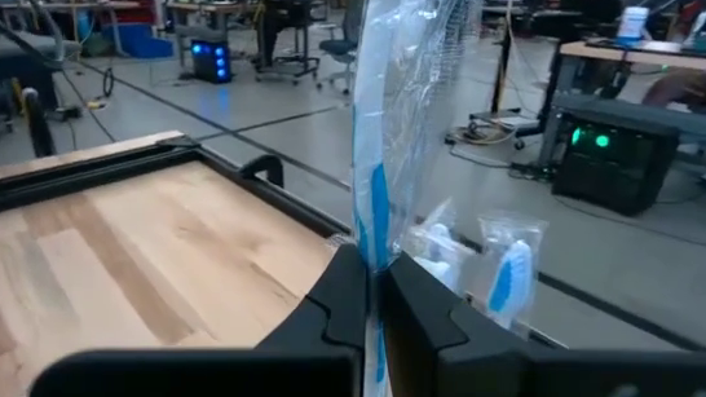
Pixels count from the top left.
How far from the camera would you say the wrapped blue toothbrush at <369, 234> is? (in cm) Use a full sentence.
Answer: Measured from the camera, the wrapped blue toothbrush at <369, 234> is 9.4 centimetres away.
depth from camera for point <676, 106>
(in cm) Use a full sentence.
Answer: Point <676, 106> is at a depth of 251.3 centimetres.
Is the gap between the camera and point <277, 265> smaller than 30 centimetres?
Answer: nope
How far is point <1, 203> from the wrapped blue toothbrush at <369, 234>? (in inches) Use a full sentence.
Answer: The estimated distance from the wrapped blue toothbrush at <369, 234> to point <1, 203> is 25.8 inches.
